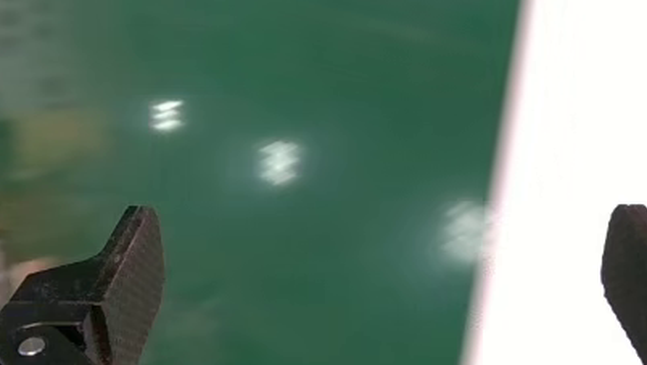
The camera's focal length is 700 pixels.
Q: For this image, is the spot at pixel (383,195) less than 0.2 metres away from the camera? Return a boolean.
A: False
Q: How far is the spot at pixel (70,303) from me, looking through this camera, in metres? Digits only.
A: 0.12
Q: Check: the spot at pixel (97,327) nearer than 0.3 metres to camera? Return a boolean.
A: True
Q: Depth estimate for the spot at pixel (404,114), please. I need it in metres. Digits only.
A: 0.41
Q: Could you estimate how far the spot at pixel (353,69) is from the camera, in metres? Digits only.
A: 0.44
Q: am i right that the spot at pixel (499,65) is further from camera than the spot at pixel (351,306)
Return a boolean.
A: False
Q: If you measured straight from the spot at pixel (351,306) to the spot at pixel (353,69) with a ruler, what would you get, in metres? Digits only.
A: 0.16
